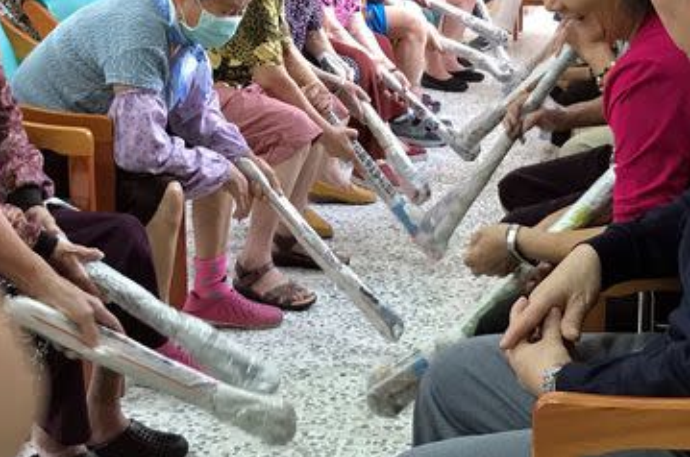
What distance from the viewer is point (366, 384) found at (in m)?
2.75

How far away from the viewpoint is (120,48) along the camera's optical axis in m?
2.66

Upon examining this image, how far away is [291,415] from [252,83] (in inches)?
59.8

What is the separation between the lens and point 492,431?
1.65 metres

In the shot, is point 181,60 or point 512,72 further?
point 512,72

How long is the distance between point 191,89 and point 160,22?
0.65 ft

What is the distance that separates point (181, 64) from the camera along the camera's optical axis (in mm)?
2779

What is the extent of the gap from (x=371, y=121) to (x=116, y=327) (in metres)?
2.02

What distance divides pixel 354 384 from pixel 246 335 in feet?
1.34

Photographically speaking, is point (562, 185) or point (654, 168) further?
point (562, 185)

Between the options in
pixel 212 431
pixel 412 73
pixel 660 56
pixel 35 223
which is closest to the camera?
pixel 660 56

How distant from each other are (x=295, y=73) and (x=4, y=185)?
1.55m

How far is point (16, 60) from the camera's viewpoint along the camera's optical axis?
10.5 ft

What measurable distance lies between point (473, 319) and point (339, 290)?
1.34m

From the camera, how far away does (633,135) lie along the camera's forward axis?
1.88m

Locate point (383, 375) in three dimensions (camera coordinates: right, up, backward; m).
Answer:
(0.07, -0.29, -2.39)

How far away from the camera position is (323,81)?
3.90 meters

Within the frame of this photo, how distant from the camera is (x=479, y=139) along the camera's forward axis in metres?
4.18

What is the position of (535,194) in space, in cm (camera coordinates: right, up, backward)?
(44, 8, -279)

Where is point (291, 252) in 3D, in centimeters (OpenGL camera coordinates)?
(-16, -7, -361)

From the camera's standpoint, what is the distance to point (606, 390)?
135 cm

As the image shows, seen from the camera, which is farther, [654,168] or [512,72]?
[512,72]

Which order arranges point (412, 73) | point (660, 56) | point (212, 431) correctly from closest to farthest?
point (660, 56) → point (212, 431) → point (412, 73)
